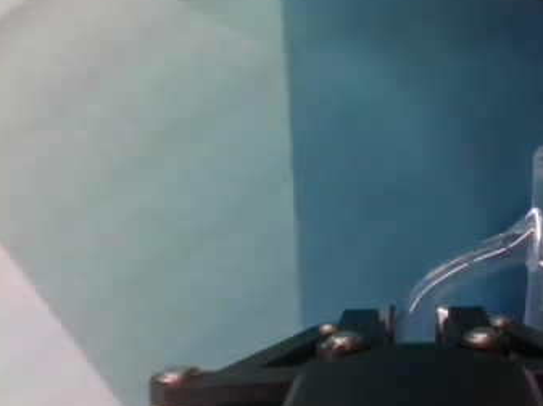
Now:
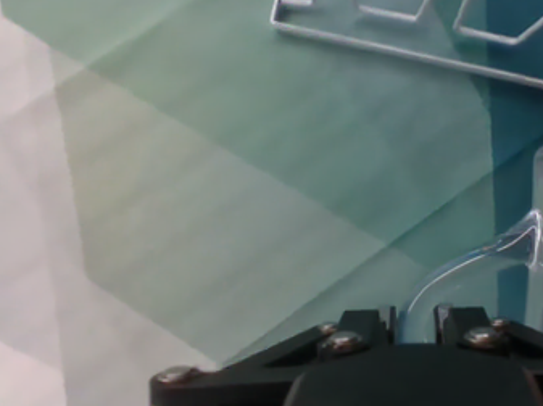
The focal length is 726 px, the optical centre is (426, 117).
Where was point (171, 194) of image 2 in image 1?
out of view
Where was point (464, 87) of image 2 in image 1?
out of view
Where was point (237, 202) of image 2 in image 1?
out of view
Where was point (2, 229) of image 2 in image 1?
out of view
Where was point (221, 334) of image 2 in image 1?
out of view
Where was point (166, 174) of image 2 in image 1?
out of view
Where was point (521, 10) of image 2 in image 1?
out of view
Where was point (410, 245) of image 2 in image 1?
out of view
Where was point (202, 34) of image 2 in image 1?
out of view
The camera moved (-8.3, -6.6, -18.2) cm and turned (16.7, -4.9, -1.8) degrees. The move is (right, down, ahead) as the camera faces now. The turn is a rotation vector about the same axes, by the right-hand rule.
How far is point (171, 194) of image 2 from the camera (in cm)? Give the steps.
Match in image 1: out of view, so can't triangulate
Depth by eye ~ 48.9 cm
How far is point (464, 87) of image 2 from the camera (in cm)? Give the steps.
Match in image 1: out of view, so can't triangulate
Depth by eye ~ 52.1 cm
